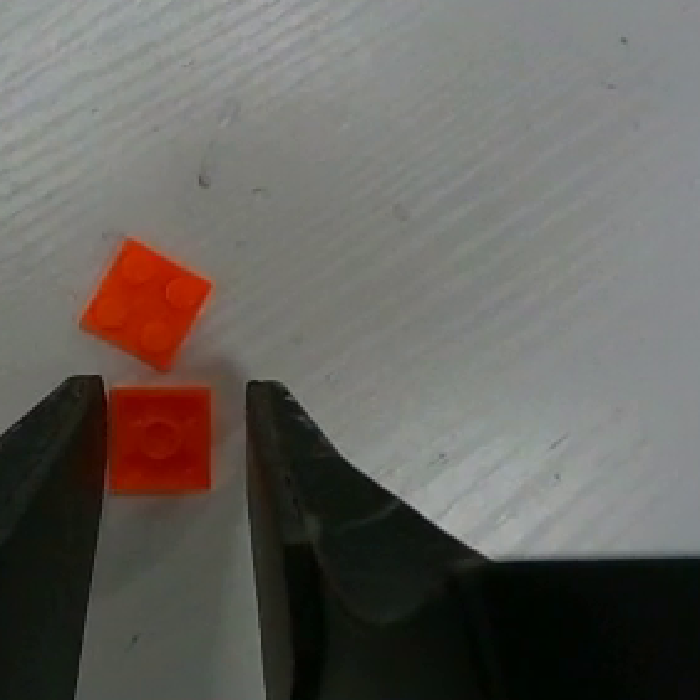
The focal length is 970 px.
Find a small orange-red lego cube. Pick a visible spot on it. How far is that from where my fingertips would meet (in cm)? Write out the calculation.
Where the fingertips would meet: at (188, 400), depth ≈ 14.9 cm
Small orange-red lego cube: at (147, 306), depth ≈ 15.5 cm
Ahead = object depth − fingertip depth = 15.5 − 14.9 = 0.6 cm
Right of the fingertips ≈ -0.7 cm
Down from the fingertips ≈ -1.4 cm
Total distance = √(ahead² + right² + down²) = √(0.6² + (-0.7)² + (-1.4)²) = 1.7 cm
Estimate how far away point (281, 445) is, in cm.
11.1
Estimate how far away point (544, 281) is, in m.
0.166
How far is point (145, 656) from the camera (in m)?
0.152
